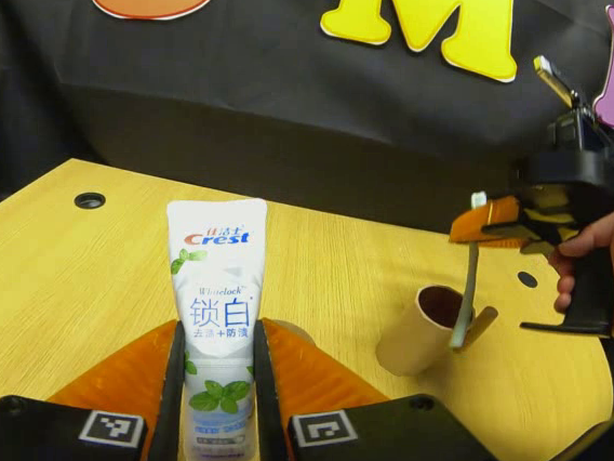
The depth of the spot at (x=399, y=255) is 54.7 centimetres.
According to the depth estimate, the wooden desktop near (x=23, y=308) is 26.9 centimetres from the camera.
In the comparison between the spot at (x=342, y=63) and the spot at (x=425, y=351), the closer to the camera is the spot at (x=425, y=351).
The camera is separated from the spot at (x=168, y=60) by 46.2 centimetres.
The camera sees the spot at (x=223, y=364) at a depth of 13.1 centimetres.
